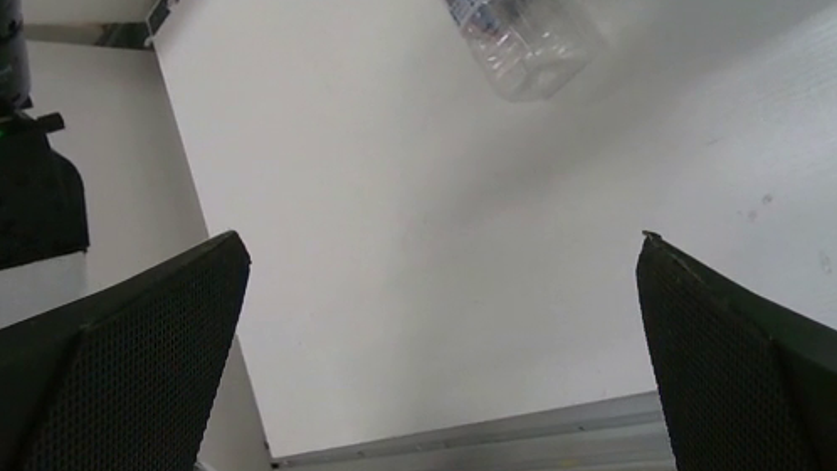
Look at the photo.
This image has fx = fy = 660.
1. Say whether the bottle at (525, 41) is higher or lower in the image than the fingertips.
higher
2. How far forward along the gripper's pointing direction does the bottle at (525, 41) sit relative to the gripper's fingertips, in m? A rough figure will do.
0.32 meters
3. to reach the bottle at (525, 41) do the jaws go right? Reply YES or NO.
YES
